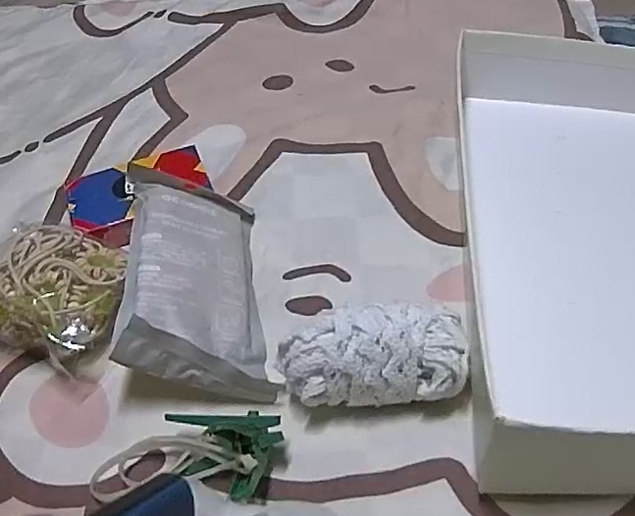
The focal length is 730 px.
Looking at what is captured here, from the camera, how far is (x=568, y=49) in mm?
461

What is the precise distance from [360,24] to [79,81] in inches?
9.53

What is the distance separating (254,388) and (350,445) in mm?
51

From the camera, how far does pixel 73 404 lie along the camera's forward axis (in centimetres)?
33.6

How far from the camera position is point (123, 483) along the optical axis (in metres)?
0.303

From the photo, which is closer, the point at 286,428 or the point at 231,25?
the point at 286,428

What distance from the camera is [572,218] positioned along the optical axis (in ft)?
1.316

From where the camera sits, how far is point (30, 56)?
2.044 ft

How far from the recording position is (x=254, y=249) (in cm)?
41.6

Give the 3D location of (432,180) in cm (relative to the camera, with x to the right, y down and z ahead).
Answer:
(6.9, -4.8, 44.1)

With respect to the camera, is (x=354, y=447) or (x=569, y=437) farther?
(x=354, y=447)

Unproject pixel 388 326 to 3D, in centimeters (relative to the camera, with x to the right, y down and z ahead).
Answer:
(3.0, 2.9, 31.1)

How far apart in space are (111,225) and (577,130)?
306 millimetres

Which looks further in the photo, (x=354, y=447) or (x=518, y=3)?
(x=518, y=3)

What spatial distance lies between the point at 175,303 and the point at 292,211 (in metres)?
0.115

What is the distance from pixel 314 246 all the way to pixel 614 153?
8.18 inches

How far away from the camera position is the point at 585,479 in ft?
0.835

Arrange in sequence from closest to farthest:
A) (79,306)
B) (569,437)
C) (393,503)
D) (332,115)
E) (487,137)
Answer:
(569,437) < (393,503) < (79,306) < (487,137) < (332,115)

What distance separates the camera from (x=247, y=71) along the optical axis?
1.841ft

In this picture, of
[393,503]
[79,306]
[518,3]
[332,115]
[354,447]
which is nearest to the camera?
[393,503]

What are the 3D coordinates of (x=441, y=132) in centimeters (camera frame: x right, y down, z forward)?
(8.1, -8.4, 48.1)

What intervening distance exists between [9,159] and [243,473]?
33.7 centimetres

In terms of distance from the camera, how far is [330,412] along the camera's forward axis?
32.7 cm
